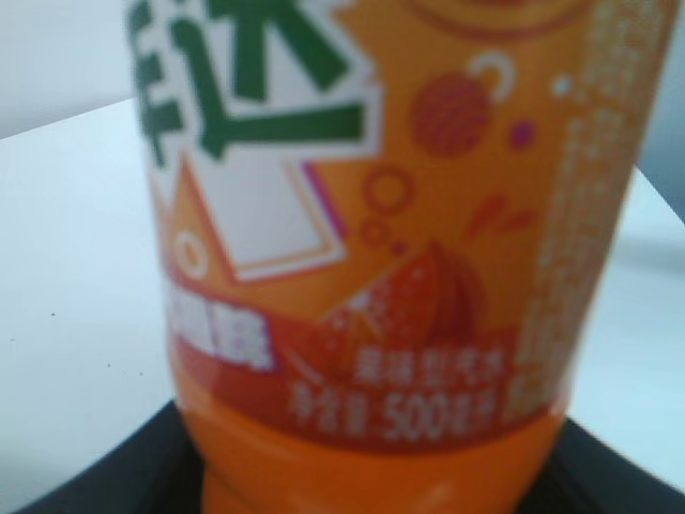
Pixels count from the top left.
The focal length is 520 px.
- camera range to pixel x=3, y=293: 14in.
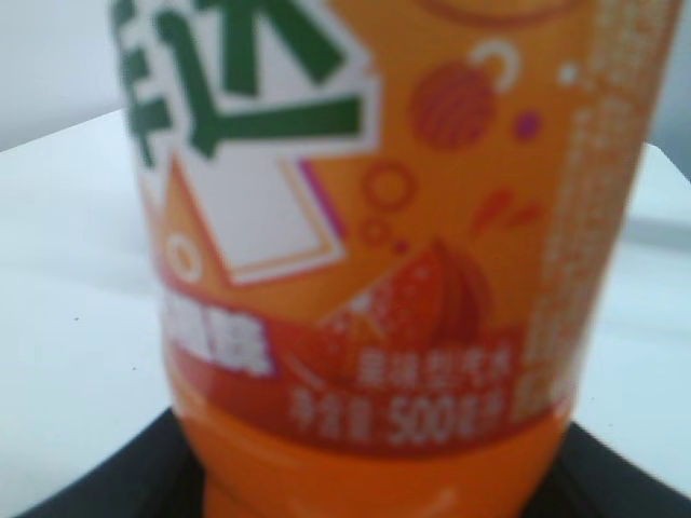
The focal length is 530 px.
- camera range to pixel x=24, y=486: 9in.
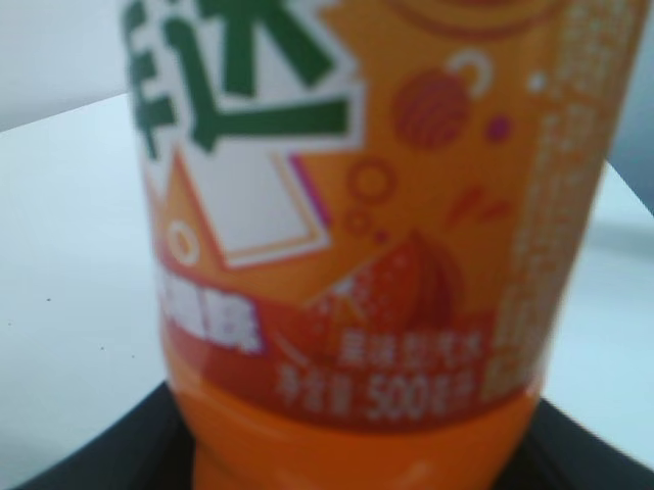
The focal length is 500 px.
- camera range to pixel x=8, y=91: 22in.
